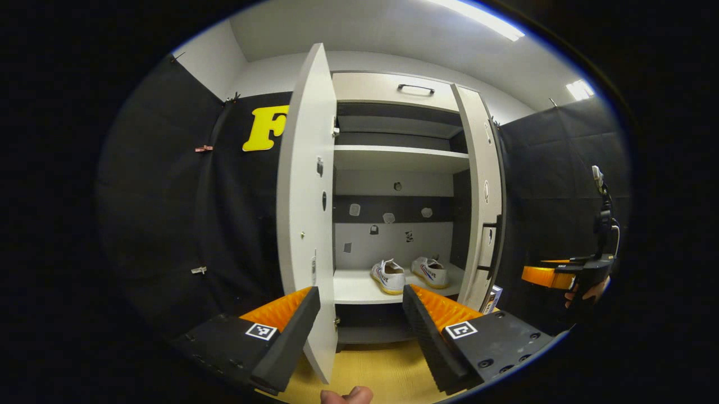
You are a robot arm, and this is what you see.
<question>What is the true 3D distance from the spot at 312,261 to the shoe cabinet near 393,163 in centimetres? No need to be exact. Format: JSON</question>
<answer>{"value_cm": 47}</answer>
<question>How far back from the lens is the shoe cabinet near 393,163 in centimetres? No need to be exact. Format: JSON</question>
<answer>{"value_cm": 59}</answer>
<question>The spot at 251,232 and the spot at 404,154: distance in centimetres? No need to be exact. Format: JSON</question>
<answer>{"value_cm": 78}</answer>
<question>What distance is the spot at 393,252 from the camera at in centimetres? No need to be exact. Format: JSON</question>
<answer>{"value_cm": 70}</answer>
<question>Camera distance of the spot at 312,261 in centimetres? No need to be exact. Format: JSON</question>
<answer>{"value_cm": 24}</answer>
